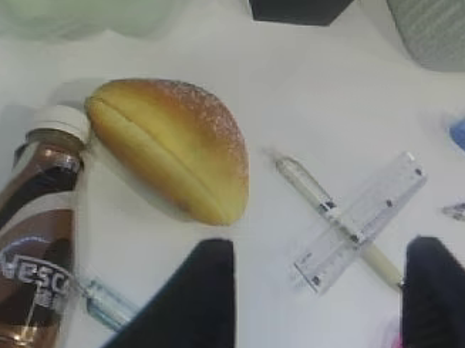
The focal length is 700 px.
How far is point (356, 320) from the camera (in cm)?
48.1
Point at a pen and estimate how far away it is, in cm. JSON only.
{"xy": [464, 212], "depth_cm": 56.3}
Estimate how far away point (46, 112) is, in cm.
39.9
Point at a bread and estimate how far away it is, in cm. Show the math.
Pixel: (169, 131)
Endpoints: (110, 83), (247, 193)
Span in the image = √((247 − 110)² + (193 − 83)²) = 176 px
Actual span ≈ 10.6 cm
Distance from the camera = focal length × actual span ÷ span in the image = 700 × 10.6 ÷ 176 = 42.2 cm
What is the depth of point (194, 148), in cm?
41.1
